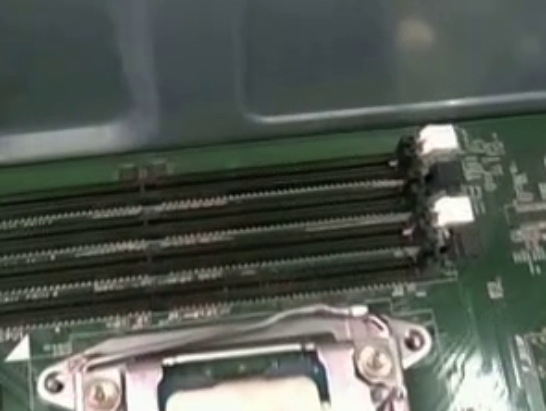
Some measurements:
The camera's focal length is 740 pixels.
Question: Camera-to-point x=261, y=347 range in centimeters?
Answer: 18.5cm

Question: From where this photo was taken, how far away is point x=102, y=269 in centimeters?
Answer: 19.3cm

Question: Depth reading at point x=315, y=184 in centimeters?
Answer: 20.7cm

